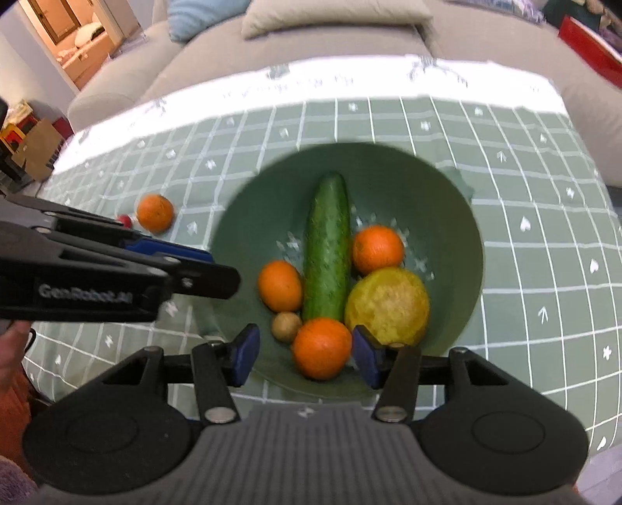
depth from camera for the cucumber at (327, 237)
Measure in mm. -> 222
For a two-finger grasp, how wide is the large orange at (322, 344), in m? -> 0.037
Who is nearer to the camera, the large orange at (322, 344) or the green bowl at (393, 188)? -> large orange
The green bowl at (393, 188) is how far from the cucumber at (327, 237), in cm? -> 7.5
